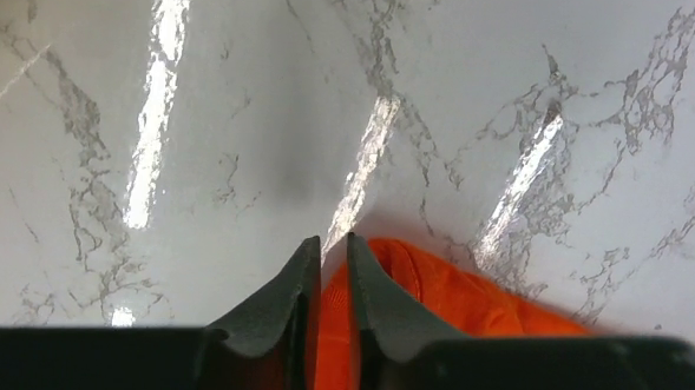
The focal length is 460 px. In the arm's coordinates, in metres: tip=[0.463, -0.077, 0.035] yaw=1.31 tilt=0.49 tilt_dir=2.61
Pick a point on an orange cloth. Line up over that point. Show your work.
Orange cloth: at (467, 301)
Spot straight below the gripper: (324, 219)
Gap right in the picture ≈ 0.053 m
Gap up in the picture ≈ -0.031 m
Picture right, in the arm's axes = (cos(yaw), sin(yaw)) = (cos(1.31), sin(1.31)) = (0.258, 0.966)
Picture up, in the arm's axes = (-sin(yaw), cos(yaw)) = (-0.966, 0.258)
Move = gap right · picture right + gap up · picture up = 0.053 · (0.258, 0.966) + (-0.031) · (-0.966, 0.258) = (0.044, 0.043) m
New position = tip + move = (0.463, -0.077) + (0.044, 0.043) = (0.507, -0.034) m
Length of the move = √(0.044² + 0.043²) = 0.062 m
Lined up already (within 0.02 m)? 0.062 ≥ 0.02, so no
